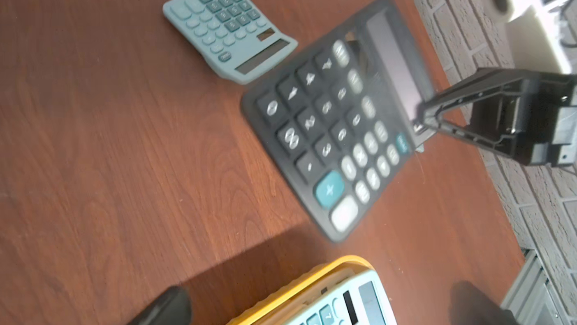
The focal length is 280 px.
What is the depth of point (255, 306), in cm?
28.8
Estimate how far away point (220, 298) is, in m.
0.30
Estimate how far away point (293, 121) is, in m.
0.17
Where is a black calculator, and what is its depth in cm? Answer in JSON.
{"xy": [324, 110], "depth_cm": 18.8}
